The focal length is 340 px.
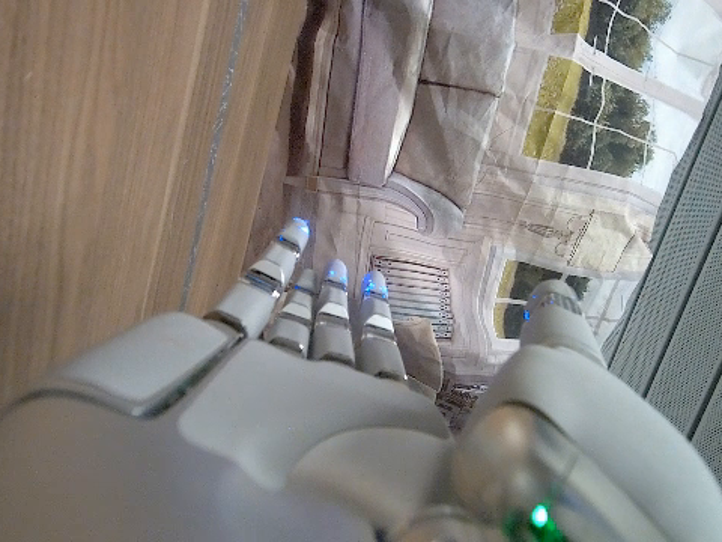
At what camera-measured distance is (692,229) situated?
1.266 m

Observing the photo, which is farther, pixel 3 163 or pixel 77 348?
pixel 77 348

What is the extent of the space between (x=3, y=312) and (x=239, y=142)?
1.094ft

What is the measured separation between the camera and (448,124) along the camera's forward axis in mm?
615

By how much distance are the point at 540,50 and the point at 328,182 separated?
1.349 ft

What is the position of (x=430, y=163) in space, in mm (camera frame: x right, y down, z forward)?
(134, -188, 645)

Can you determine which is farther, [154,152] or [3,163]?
[154,152]

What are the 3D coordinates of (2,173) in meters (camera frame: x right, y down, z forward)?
(-0.165, -0.041, 0.161)

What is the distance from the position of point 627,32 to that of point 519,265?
1.393 ft

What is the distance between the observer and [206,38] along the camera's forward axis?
0.308m

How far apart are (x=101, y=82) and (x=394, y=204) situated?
471 mm

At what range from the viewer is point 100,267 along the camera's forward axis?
0.245 metres

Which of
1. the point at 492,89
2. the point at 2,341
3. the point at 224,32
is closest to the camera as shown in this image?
the point at 2,341

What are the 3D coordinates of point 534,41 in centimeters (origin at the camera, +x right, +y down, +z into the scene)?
(29.5, -35.8, 57.5)

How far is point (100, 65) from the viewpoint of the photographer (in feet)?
0.656

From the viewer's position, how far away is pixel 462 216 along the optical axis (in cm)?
66.0

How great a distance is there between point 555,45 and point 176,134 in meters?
0.606

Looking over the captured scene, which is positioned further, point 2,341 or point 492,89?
point 492,89

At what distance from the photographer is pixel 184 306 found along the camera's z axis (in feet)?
1.379

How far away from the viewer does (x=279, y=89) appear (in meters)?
0.576

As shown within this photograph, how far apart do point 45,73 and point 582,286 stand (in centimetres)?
81.0

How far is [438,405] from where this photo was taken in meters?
0.738

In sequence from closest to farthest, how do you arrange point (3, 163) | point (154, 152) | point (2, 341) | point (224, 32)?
point (3, 163), point (2, 341), point (154, 152), point (224, 32)
